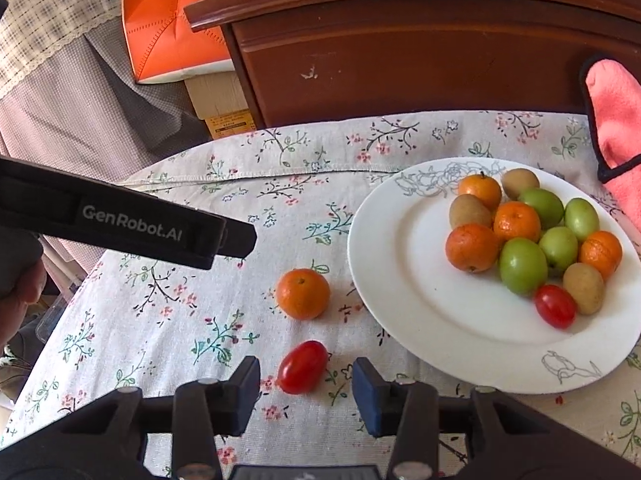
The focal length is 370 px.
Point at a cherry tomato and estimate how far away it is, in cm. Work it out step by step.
Position in the image: (303, 367)
Endpoints: (290, 394), (316, 340)
Size in pixels = sqrt((316 - 290)^2 + (394 - 340)^2) = 60 px
True size ≈ 3.0 cm
Distance from the camera = focal length * true size / size in pixels = 370 * 3.0 / 60 = 18.5 cm
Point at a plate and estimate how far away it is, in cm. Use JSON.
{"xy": [408, 293], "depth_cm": 20.0}
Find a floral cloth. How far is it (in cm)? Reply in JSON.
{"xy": [191, 322], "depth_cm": 23.8}
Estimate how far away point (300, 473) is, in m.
0.057
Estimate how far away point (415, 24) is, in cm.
23.3
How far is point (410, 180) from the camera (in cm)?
26.3
